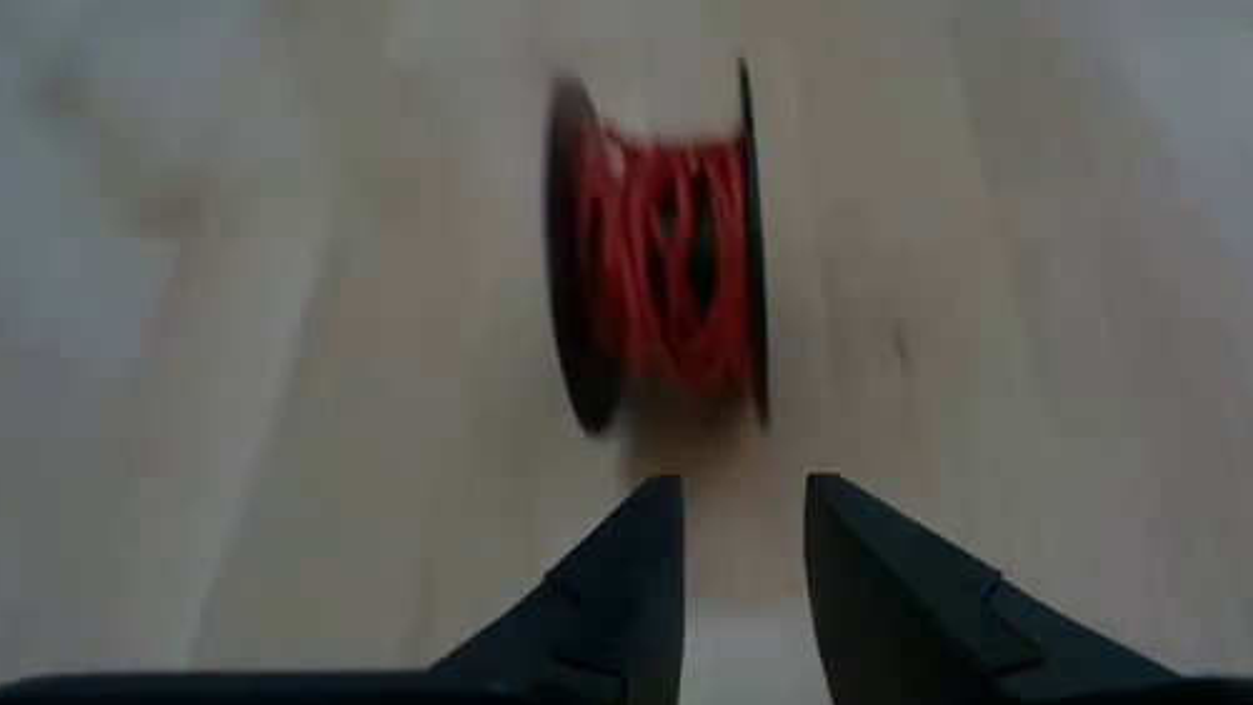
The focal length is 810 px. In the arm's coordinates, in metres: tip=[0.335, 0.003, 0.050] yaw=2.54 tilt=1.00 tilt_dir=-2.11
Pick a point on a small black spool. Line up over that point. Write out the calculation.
Small black spool: at (591, 368)
Spot straight below the gripper: (751, 632)
Error right in the image: about -0.027 m
Error up in the image: about 0.041 m
Image right, in the arm's axes = (cos(yaw), sin(yaw)) = (cos(2.54), sin(2.54)) = (-0.824, 0.566)
Image up, in the arm's axes = (-sin(yaw), cos(yaw)) = (-0.566, -0.824)
Move = error right * image right + error up * image up = -0.027 * (-0.824, 0.566) + 0.041 * (-0.566, -0.824) = (-0.001, -0.049) m
New position = tip + move = (0.335, 0.003) + (-0.001, -0.049) = (0.334, -0.046) m
Length of the move = sqrt((-0.001)^2 + (-0.049)^2) = 0.049 m
Lined up before the move (within 0.02 m)? 0.049 >= 0.02, so no
